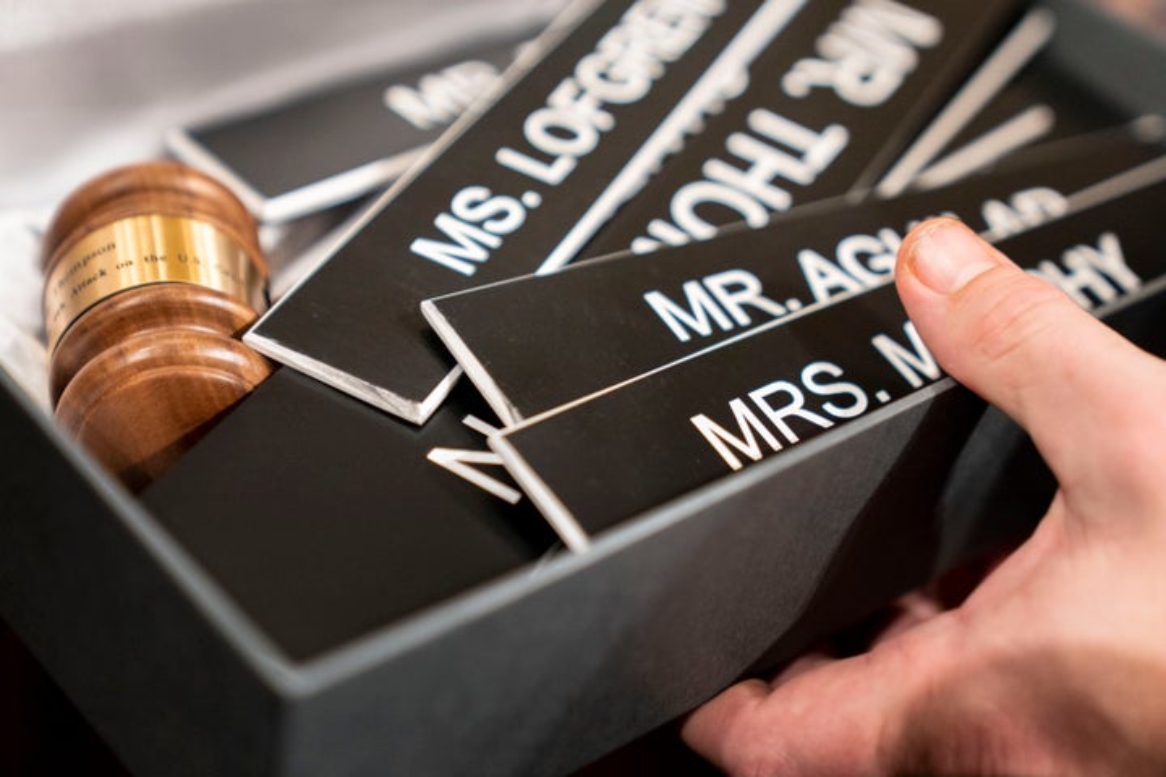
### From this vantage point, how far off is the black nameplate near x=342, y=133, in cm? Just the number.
57.9

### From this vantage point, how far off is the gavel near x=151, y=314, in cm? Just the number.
45.7

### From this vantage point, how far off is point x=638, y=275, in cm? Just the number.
49.2

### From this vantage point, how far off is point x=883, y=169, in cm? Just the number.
57.1

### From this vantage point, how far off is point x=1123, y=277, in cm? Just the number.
52.5

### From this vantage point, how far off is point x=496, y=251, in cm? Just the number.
50.5

